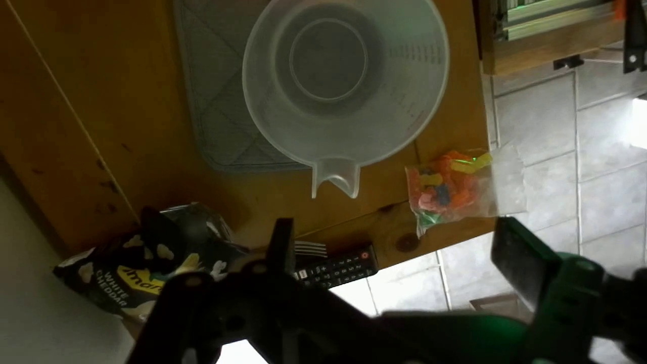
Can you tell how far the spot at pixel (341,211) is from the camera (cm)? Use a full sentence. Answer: The estimated depth of the spot at pixel (341,211) from the camera is 42.1 cm.
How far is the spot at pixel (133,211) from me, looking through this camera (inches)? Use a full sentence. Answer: From the lens, the spot at pixel (133,211) is about 15.2 in away.
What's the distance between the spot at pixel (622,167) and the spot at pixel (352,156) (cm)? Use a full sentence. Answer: The Euclidean distance from the spot at pixel (622,167) to the spot at pixel (352,156) measures 166.4 cm.
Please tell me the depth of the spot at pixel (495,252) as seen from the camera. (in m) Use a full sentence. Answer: The z-distance from the camera to the spot at pixel (495,252) is 0.159 m.
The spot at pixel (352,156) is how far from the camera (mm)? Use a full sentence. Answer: The spot at pixel (352,156) appears at a camera distance of 274 mm.
